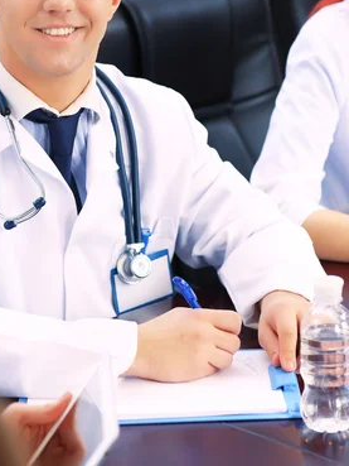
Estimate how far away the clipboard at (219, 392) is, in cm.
196.7
